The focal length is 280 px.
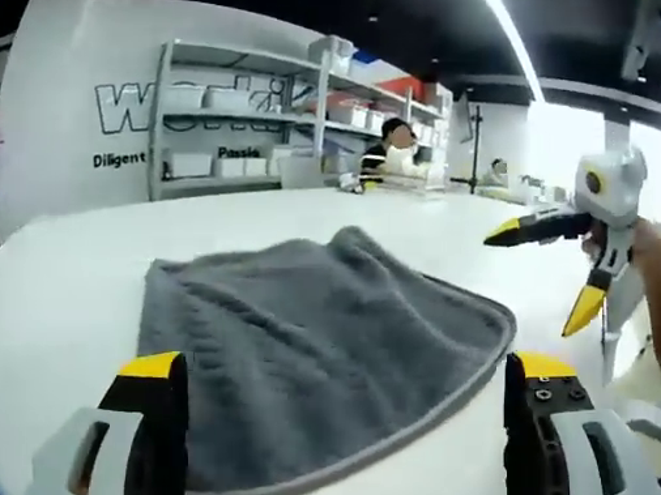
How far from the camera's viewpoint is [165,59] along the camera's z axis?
4.643 feet

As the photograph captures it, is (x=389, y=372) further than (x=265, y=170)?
No

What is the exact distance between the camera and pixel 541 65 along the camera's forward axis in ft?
9.019

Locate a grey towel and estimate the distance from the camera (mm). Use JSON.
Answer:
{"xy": [315, 355], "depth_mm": 220}

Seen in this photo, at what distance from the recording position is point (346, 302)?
30.0cm

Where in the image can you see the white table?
(39, 302)

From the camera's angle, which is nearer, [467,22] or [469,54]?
[467,22]

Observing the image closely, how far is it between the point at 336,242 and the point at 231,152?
2625mm

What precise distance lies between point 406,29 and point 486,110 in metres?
3.270

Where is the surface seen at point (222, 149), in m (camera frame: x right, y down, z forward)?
(-1.113, -0.989, 2.558)

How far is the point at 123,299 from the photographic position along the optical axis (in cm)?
26.2

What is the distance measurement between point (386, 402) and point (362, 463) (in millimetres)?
54

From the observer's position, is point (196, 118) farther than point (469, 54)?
No

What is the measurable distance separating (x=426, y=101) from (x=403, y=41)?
1.866 metres

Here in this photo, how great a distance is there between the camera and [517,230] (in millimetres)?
259

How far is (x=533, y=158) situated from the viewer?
4327 mm

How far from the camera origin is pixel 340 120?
301.9 centimetres

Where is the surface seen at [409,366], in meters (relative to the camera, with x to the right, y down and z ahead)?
(0.064, 0.099, 0.208)

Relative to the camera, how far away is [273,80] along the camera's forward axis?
269.5 centimetres
